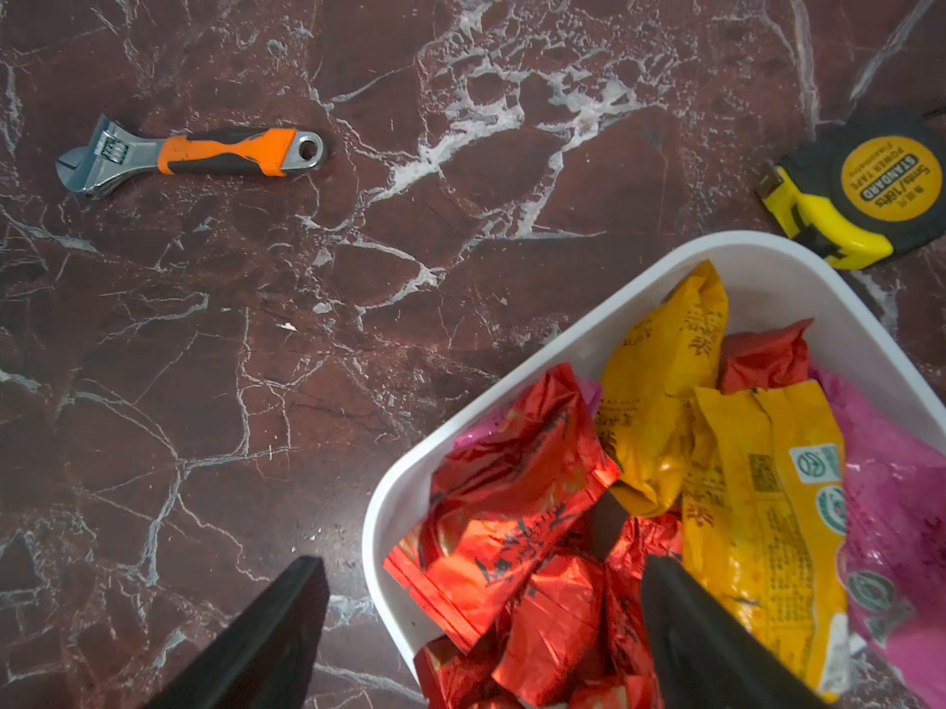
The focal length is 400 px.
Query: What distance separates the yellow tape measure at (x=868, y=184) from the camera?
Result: About 19.5 centimetres
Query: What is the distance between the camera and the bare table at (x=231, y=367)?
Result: About 27.3 centimetres
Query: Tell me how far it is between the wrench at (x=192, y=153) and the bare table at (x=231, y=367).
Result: About 13.7 centimetres
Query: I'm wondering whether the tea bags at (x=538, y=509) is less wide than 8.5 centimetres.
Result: Yep
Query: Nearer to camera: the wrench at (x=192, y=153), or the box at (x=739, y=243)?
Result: The box
